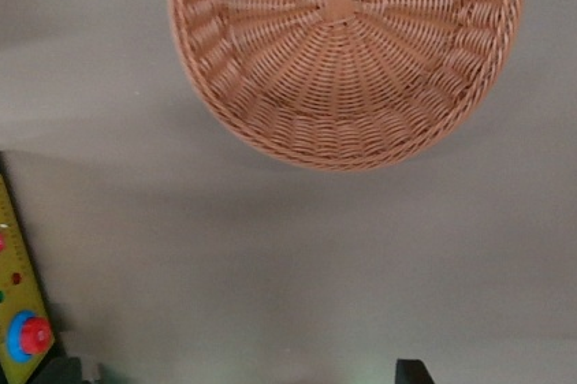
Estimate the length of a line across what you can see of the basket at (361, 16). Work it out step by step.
Physical size ≈ 28.8 cm
Edges: (171, 16), (518, 16)
Size in pixels = 518 - 171 = 347 px
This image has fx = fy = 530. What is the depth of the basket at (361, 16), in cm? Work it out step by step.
Depth = focal length × physical size / size in pixels = 530 × 28.8 / 347 = 44.0 cm
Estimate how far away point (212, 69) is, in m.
0.487
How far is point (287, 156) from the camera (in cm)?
49.8
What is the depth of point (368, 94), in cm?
50.9
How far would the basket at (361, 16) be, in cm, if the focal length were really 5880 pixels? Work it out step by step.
Depth = focal length × physical size / size in pixels = 5880 × 28.8 / 347 = 488.0 cm
